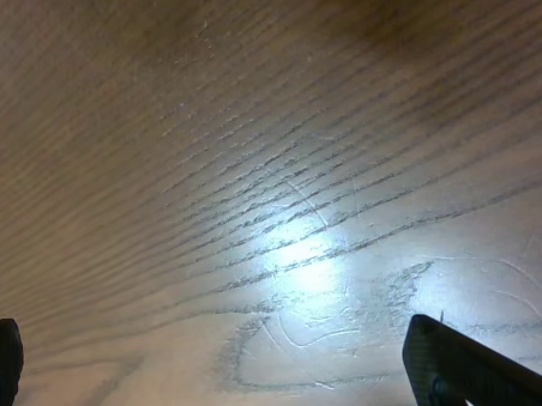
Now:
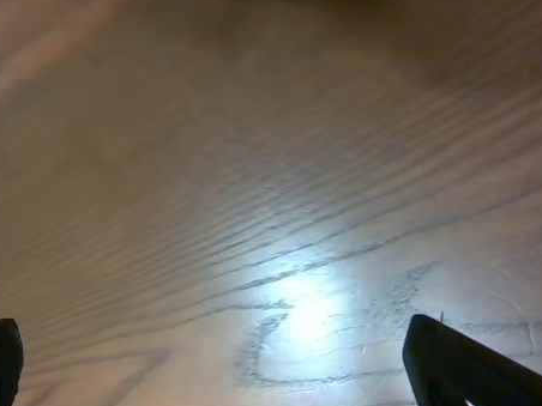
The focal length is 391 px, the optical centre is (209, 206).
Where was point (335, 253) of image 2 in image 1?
[320, 251]
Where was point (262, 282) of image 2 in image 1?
[237, 284]
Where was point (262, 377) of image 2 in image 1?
[245, 382]
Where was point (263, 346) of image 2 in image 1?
[244, 351]
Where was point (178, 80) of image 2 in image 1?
[118, 53]
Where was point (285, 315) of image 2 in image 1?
[267, 319]
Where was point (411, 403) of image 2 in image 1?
[411, 404]
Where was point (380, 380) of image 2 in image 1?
[375, 383]
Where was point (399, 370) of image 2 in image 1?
[397, 373]
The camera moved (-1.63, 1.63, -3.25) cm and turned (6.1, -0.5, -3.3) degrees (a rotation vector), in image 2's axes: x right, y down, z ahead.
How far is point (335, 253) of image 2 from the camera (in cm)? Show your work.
In image 1: (320, 251)
Lens distortion: small
Corrected for the turn = (320, 251) rotated by (-6.1, 0.5, 3.3) degrees = (322, 301)
Parallax in y = 301 - 253 = 48 px
Pixels from centre = 301 - 206 = 95 px
Depth = (focal length * move down - pixels from centre * move ahead) / parallax = (391 * 1.63 - 95 * (-3.25)) / 48 = (637.33 - (-308.75)) / 48 = 946.08 / 48 = 19.7 cm
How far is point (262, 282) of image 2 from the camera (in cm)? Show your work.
In image 1: (237, 284)
Lens distortion: small
Corrected for the turn = (237, 284) rotated by (-6.1, 0.5, 3.3) degrees = (235, 330)
Parallax in y = 330 - 282 = 48 px
Pixels from centre = 330 - 206 = 124 px
Depth = (focal length * move down - pixels from centre * move ahead) / parallax = (391 * 1.63 - 124 * (-3.25)) / 48 = (637.33 - (-403)) / 48 = 1040.33 / 48 = 21.7 cm
